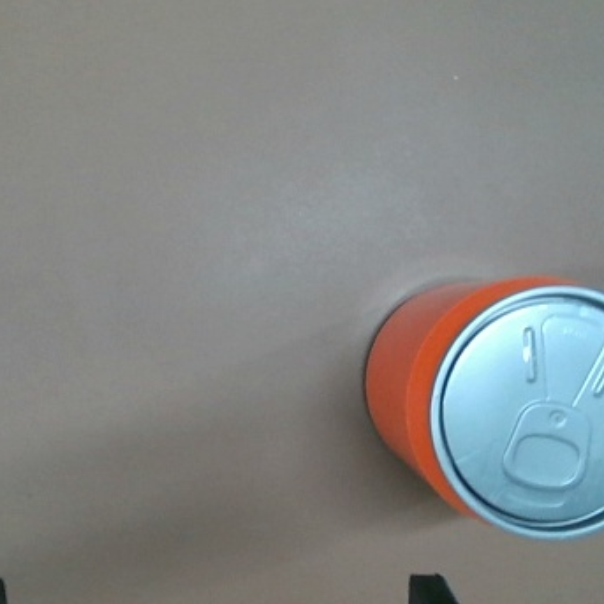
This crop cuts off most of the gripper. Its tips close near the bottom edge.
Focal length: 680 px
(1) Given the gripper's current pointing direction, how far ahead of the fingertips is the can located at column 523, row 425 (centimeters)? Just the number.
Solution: 28.7
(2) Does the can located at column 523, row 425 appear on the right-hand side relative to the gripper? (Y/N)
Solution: Y
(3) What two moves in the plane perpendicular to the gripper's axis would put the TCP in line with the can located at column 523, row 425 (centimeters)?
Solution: right 19.3; down 3.1
